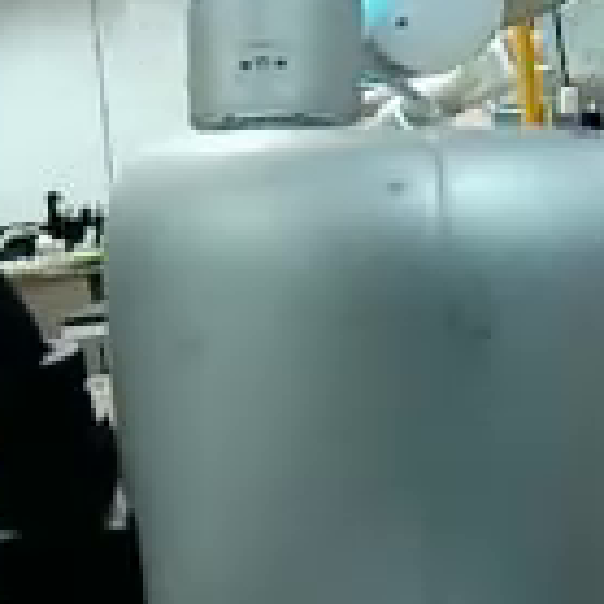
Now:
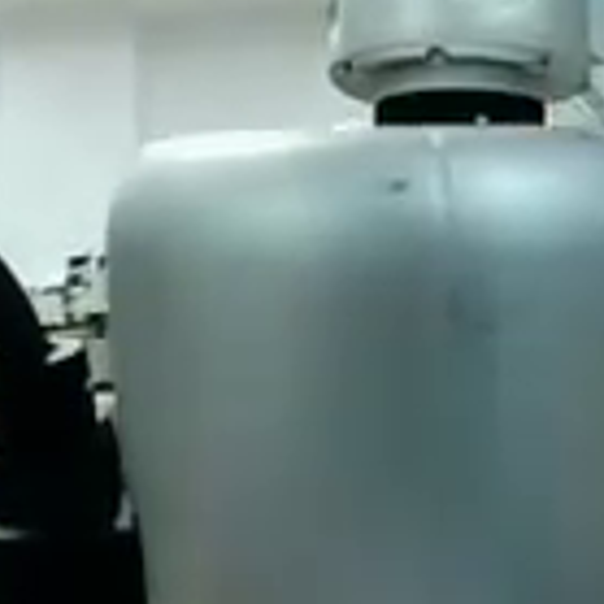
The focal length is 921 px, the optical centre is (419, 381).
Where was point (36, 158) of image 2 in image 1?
[168, 85]
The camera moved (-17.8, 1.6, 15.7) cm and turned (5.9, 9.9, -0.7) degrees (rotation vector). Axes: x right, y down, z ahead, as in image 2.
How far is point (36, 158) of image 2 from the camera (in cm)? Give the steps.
In image 1: (168, 85)
Lens distortion: too large to triangulate
Depth by eye ≈ 476.0 cm
